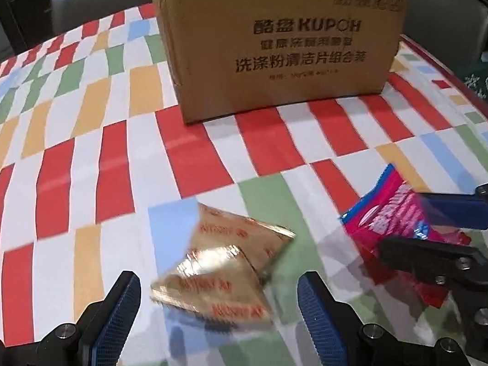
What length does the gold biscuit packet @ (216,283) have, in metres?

0.058 metres

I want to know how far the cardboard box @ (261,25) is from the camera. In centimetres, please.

18.2 centimetres

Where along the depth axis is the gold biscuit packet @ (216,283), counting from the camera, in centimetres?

14.3 centimetres

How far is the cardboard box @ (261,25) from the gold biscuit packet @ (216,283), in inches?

7.3 inches

